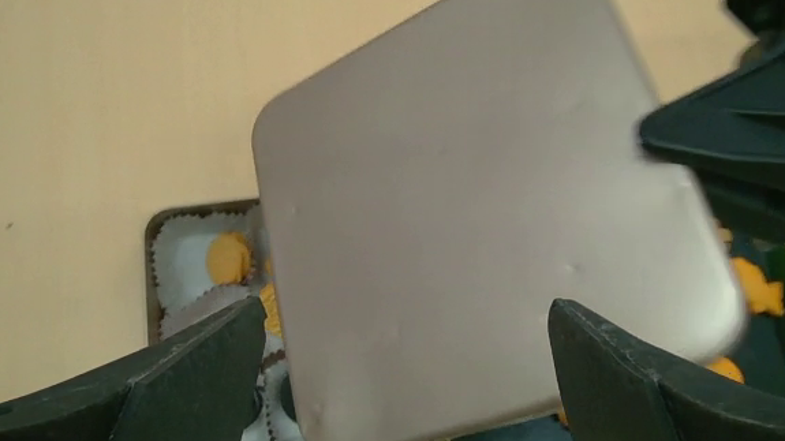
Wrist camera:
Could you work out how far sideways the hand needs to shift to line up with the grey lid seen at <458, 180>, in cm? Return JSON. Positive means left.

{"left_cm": -1.7}

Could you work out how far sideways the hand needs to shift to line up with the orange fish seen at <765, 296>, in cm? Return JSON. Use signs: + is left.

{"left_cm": -28.3}

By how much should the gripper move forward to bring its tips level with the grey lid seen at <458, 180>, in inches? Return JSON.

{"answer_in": 2.3}

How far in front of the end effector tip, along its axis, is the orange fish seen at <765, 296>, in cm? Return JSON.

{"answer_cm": 16.1}

